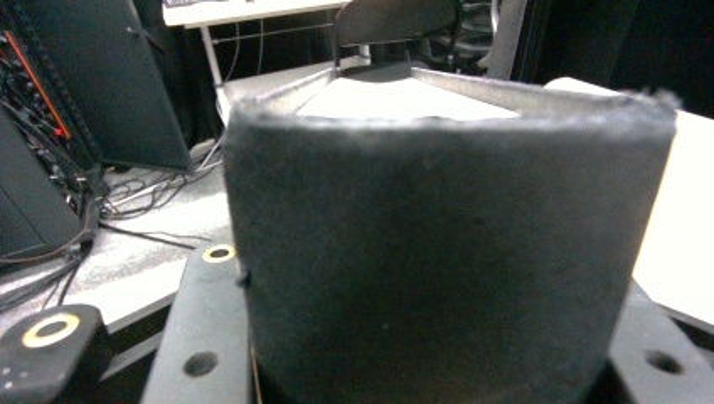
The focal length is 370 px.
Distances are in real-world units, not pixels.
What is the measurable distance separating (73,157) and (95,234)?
0.41 meters

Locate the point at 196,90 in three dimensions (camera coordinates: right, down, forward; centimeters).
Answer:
(-75.7, -53.0, 171.5)

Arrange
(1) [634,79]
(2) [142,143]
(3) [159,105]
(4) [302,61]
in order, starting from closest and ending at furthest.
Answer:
1. (1) [634,79]
2. (3) [159,105]
3. (2) [142,143]
4. (4) [302,61]

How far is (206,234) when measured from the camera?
4.660ft

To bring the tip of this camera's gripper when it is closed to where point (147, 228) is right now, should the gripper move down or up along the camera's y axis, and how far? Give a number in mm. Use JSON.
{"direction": "down", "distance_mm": 102}

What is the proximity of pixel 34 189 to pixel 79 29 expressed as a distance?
1.917 ft

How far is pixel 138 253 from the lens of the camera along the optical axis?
4.426 feet

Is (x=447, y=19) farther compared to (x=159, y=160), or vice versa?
(x=159, y=160)

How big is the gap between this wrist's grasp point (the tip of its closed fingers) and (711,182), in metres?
0.20

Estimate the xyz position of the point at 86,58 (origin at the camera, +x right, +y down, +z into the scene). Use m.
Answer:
(-1.009, -0.539, 1.353)

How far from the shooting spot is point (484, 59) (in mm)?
1726

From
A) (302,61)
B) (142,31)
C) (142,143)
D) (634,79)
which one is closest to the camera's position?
(634,79)

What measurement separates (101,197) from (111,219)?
120 mm

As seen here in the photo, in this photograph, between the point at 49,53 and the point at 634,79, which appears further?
the point at 49,53

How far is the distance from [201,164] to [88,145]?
473 millimetres

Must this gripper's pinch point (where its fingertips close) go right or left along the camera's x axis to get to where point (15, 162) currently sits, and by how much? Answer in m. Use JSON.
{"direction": "left", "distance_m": 1.060}

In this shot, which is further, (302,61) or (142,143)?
(302,61)

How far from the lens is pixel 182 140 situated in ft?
4.88

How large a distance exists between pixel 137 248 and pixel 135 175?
1.876 feet

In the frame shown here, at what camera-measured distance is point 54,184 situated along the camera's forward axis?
4.088ft

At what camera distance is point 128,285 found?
1228mm

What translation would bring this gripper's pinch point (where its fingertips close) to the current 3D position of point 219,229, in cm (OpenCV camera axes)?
(-55.1, 10.6, 133.1)

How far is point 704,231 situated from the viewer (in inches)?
8.17

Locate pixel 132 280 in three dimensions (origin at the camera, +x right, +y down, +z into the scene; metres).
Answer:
(-0.771, 0.268, 1.245)

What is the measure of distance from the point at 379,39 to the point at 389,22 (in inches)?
2.52

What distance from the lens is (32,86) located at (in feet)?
4.66

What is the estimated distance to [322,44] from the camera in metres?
1.88
